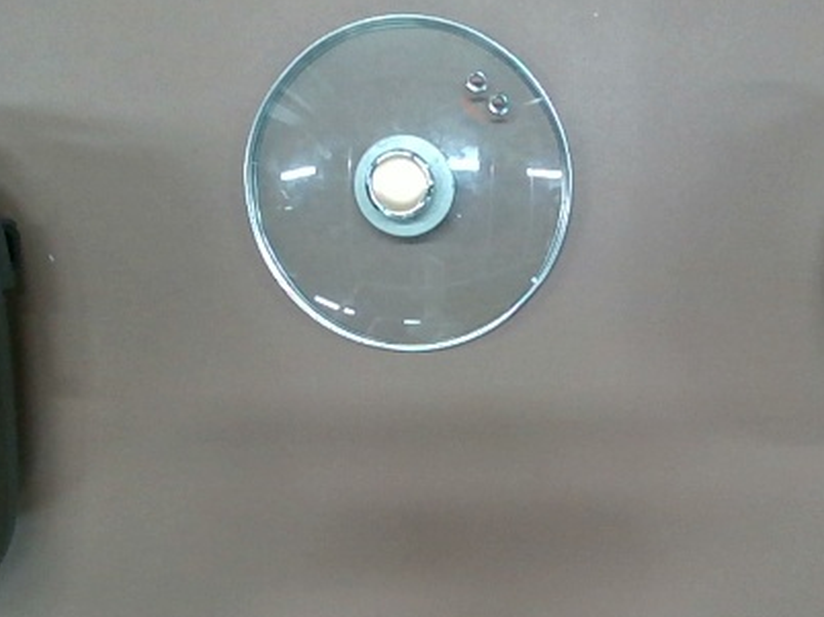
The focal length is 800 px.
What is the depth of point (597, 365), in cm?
60.7
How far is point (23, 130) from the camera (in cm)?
57.8
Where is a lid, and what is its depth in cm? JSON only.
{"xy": [408, 154], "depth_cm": 53.9}
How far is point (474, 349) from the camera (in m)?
0.606
